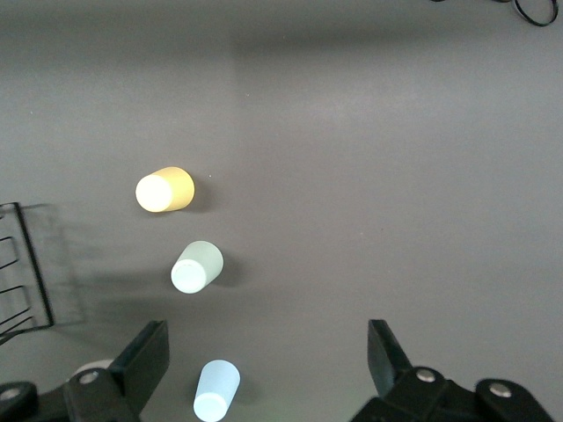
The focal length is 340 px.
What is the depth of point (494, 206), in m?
0.591
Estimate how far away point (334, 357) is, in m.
0.646
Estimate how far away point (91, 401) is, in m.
0.093
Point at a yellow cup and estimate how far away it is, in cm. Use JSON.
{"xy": [167, 189], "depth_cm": 51.5}
